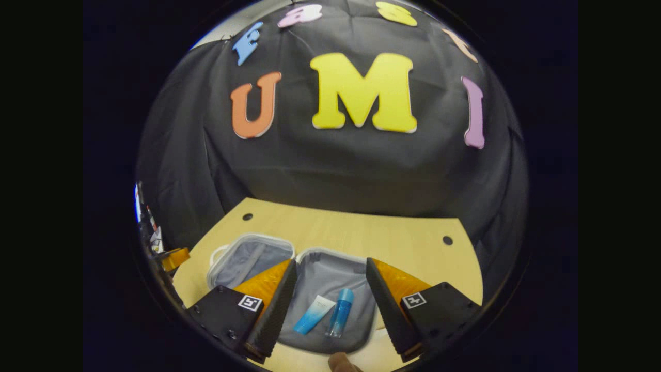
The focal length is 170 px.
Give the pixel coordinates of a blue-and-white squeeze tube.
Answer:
(314, 314)

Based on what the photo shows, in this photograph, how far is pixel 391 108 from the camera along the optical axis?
1.507 feet

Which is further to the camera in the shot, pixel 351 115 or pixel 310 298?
pixel 351 115

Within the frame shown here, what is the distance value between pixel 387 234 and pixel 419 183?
0.830ft

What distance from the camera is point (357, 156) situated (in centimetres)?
57.1

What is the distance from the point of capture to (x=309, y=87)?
47.5 centimetres

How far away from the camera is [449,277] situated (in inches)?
13.35

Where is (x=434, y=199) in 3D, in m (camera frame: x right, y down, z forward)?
(0.421, -0.012, 0.592)

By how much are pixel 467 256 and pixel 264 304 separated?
23.26 inches

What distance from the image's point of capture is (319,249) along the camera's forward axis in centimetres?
40.8

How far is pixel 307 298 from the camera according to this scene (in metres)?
0.323

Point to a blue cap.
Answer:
(340,312)

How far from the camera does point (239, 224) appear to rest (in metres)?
0.582

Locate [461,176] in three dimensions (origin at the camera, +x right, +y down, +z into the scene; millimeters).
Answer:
(514, -109, 510)

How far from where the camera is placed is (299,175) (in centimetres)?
66.1

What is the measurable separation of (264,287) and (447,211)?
2.451 feet

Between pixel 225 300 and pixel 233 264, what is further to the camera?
pixel 233 264

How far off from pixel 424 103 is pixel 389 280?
60.4 centimetres

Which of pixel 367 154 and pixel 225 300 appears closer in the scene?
pixel 225 300
